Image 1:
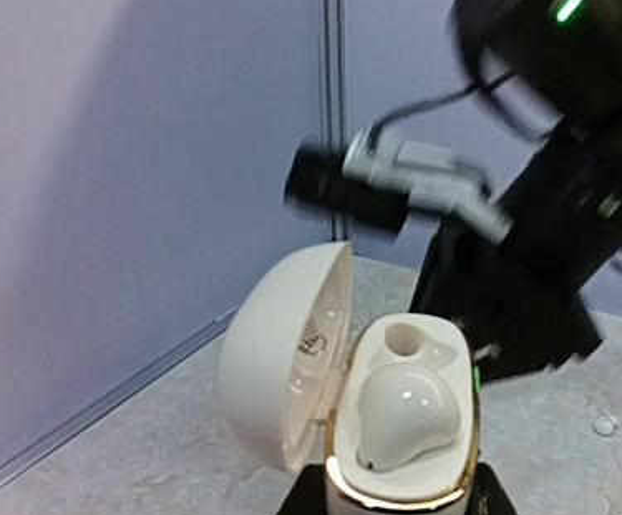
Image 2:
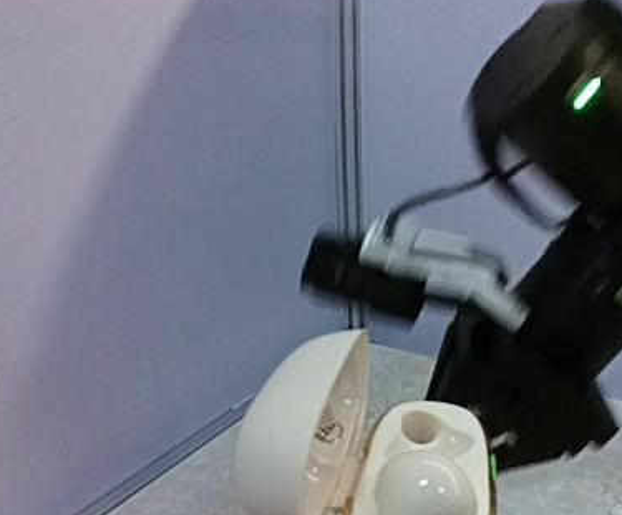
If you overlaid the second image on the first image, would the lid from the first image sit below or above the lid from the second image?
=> Above.
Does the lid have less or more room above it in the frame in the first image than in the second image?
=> Less.
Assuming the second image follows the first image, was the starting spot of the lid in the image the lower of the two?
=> No.
